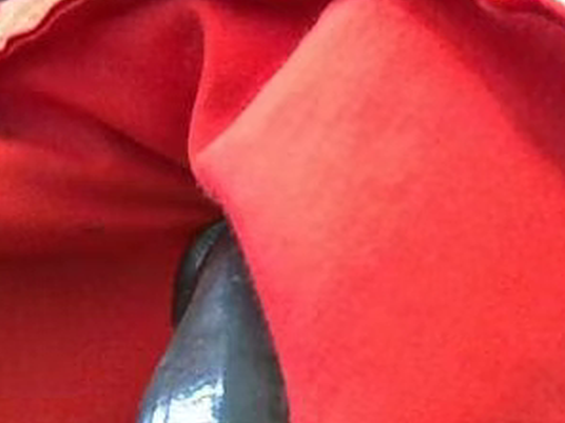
Question: Tell me the distance from the viewpoint to the surface at 92,191.
1: 2.6 centimetres
2: 5.7 centimetres
3: 8.4 centimetres
4: 3.9 centimetres
Answer: 3: 8.4 centimetres

Question: Could you figure out which of the surface at 316,8 and the surface at 25,374 is farther away?
1: the surface at 25,374
2: the surface at 316,8
Answer: 1: the surface at 25,374

Question: how far away is the surface at 10,56 from the camera in this shot
1: 7.8 centimetres
2: 0.8 centimetres
3: 3.7 centimetres
4: 1.8 centimetres
Answer: 1: 7.8 centimetres

